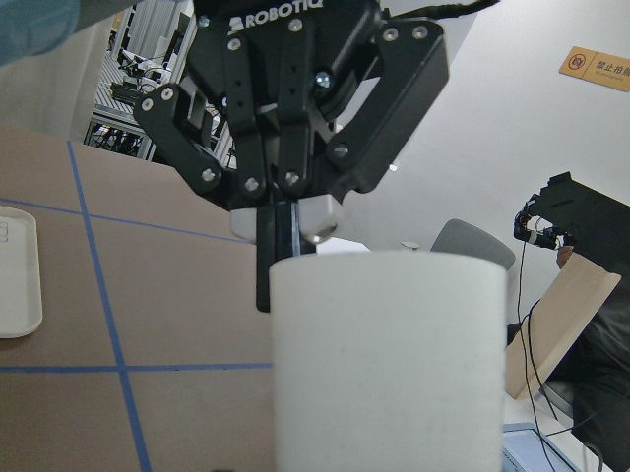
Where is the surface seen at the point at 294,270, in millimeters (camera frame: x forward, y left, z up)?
(134, 6, -11)

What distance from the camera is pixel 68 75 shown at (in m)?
1.54

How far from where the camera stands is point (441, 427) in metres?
0.12

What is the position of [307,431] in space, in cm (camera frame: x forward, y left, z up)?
(12.3, 0.2, -5.3)

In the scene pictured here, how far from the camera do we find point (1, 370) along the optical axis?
18.58 inches

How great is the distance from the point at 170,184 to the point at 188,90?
40.12 inches

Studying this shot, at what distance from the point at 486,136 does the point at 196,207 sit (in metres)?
2.26

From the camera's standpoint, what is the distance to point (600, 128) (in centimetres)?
233.6

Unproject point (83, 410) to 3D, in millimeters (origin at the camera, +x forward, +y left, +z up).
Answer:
(472, 242, -183)

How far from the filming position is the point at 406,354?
0.12 meters

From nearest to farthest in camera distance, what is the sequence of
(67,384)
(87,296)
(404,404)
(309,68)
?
(404,404) < (309,68) < (67,384) < (87,296)

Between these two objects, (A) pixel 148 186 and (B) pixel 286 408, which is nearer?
(B) pixel 286 408

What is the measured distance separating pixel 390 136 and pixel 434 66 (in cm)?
3.1

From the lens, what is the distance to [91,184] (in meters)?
0.97

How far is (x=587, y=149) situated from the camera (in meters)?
2.37

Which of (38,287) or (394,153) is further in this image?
(38,287)

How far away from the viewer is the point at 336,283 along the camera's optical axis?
125mm

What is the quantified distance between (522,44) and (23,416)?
305.8 cm

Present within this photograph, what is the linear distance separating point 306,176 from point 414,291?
68mm

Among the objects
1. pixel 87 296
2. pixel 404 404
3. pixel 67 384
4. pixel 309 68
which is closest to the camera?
pixel 404 404

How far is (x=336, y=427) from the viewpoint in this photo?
0.12 meters
